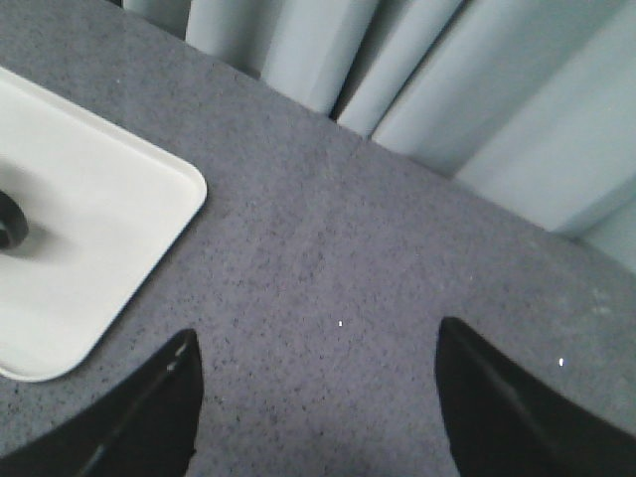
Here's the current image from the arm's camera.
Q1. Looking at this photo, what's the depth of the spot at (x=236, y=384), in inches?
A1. 14.2 in

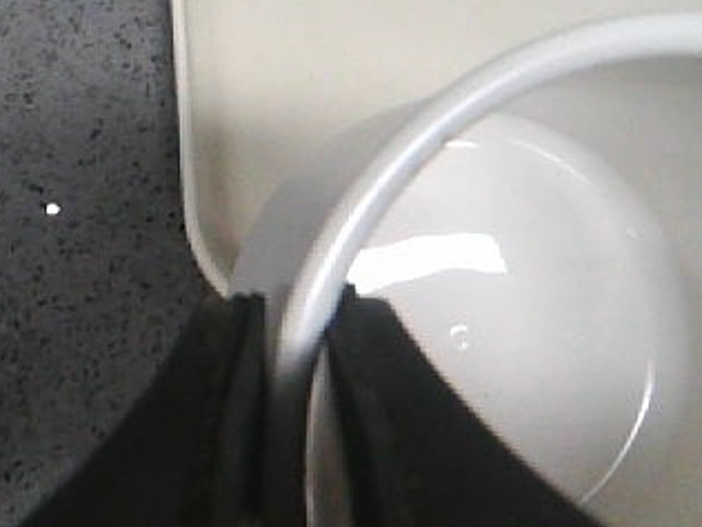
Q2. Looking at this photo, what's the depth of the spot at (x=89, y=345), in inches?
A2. 11.2 in

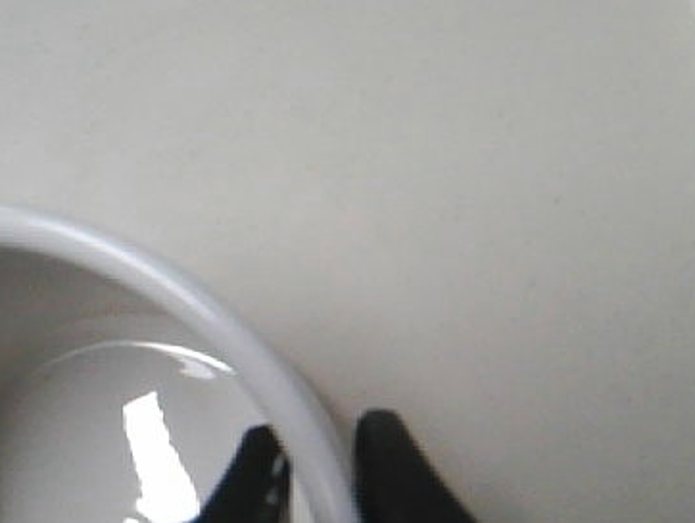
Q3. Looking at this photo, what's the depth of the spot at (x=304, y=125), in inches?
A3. 8.1 in

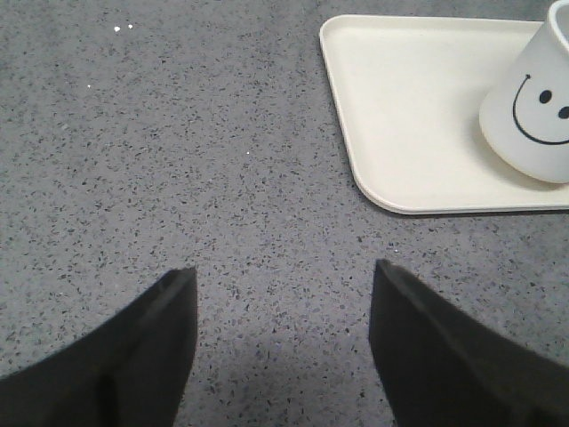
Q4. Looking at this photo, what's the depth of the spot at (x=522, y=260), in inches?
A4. 11.2 in

